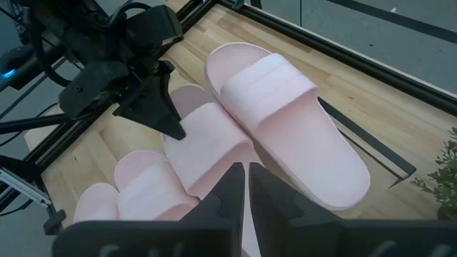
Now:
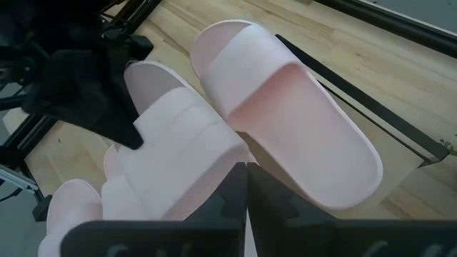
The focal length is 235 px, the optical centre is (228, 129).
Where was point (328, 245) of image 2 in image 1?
on the gripper
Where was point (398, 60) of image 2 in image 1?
[385, 104]
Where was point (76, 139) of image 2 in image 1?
[91, 158]
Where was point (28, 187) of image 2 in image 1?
[42, 201]
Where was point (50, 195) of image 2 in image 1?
[62, 210]
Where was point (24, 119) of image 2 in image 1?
[45, 137]
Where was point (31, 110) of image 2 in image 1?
moved
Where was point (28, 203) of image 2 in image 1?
[40, 216]
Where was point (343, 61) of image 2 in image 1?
[337, 103]
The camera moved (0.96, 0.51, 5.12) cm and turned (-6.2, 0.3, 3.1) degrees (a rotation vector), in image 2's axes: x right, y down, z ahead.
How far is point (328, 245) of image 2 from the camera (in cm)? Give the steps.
In image 1: it moves with the camera, so can't triangulate
Depth by eye ≈ 4.2 cm
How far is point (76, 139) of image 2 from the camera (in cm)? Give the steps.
In image 1: (91, 158)
Lens distortion: small
Corrected for the turn = (91, 158) rotated by (6.2, -0.3, -3.1) degrees = (92, 140)
Parallax in x = 92 - 76 = 16 px
Pixels from centre = 92 - 228 = -136 px
Depth = (focal length * move right - pixels from centre * move ahead) / parallax = (235 * 0.96 - (-136) * 5.12) / 16 = (225.6 - (-696.32)) / 16 = 921.92 / 16 = 57.6 cm
